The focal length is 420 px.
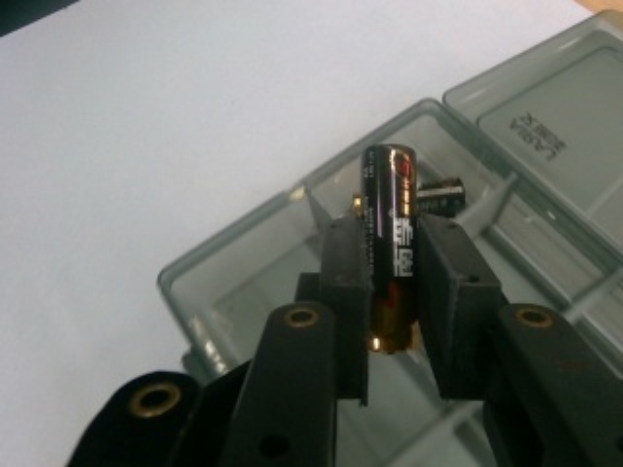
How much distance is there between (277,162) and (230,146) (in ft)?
0.092

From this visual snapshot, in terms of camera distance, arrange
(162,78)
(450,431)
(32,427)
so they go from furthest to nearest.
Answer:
1. (162,78)
2. (32,427)
3. (450,431)

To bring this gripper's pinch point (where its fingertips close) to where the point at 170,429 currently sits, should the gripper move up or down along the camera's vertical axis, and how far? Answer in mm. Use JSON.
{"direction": "down", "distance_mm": 19}

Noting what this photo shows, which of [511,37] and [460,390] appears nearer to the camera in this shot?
[460,390]

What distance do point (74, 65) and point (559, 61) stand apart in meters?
0.282

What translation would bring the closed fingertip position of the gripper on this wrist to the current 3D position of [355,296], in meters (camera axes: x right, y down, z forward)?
(-0.011, 0.005, -0.034)

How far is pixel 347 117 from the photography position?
0.740ft

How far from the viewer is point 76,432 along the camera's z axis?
17.6 centimetres

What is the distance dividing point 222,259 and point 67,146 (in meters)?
0.136

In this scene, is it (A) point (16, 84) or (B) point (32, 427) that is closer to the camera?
(B) point (32, 427)

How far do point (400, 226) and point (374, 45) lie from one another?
0.602ft

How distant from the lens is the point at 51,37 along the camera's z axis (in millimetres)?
285

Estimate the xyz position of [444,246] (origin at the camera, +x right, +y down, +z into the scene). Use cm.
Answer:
(2.8, 0.3, 8.6)

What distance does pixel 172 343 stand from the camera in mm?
186

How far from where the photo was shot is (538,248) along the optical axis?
0.586 ft

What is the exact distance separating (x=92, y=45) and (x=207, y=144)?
118mm

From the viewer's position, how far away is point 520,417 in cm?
6.1

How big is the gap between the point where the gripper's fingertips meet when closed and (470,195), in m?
0.107

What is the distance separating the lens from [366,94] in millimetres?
231

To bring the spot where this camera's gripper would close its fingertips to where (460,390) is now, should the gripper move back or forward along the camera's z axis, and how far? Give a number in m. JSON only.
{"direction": "back", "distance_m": 0.035}

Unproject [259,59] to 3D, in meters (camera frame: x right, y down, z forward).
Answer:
(-0.030, -0.103, 0.252)

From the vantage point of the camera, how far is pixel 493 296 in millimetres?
73

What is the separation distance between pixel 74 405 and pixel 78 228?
0.084 meters

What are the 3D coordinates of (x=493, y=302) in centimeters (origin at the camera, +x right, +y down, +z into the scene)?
(3.3, 1.2, 7.3)

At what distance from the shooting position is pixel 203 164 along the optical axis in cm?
22.5

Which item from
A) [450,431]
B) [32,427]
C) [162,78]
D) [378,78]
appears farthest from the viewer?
[162,78]
